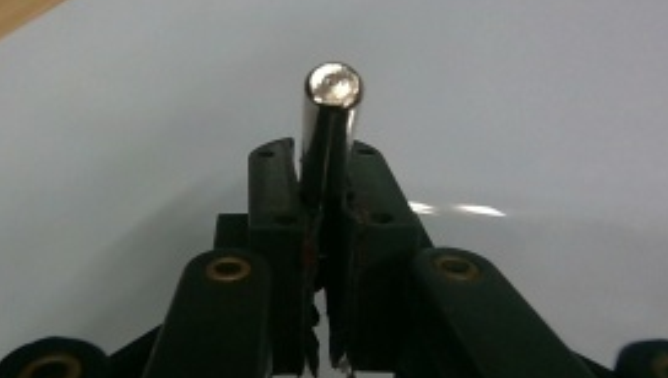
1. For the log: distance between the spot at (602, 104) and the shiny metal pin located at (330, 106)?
About 12.9 centimetres, straight-line.
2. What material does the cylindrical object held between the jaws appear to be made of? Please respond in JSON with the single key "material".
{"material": "metal"}
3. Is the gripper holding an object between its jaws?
Yes, it is.
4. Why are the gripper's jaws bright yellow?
They are black, not yellow.
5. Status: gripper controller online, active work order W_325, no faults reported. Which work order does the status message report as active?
W_325
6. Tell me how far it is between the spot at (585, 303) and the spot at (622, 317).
Roughly 0.9 centimetres in a straight line.
